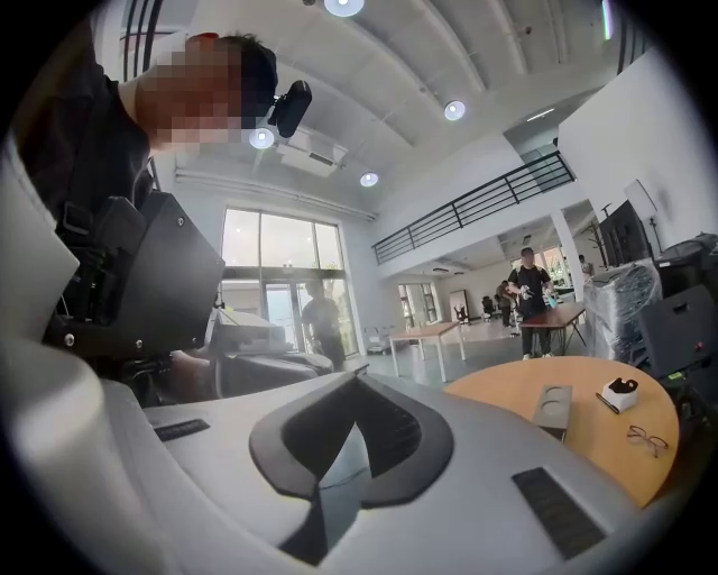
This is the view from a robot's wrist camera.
Operator: Give me the range from the camera to the spot at pixel (477,395). I need it in m. No need to be exact. Digits only.
Robot: 0.7
Operator: What depth would a depth sensor at the camera report for the spot at pixel (458,192), in m? No need to be exact. Digits only.
Robot: 4.7
Operator: nearer the camera? the spot at pixel (236,226) or the spot at pixel (388,277)
Robot: spot at pixel (236,226)
Operator: What is the distance between the camera and the spot at pixel (434,174), in m? No need to be exact. Digits only.
Robot: 5.2
Operator: is the spot at pixel (267,204) closer than 7 meters to the camera
Robot: Yes.
Operator: Let me know the depth of the spot at pixel (265,292). I need it in m. No need to be exact. Digits only.
Robot: 4.6
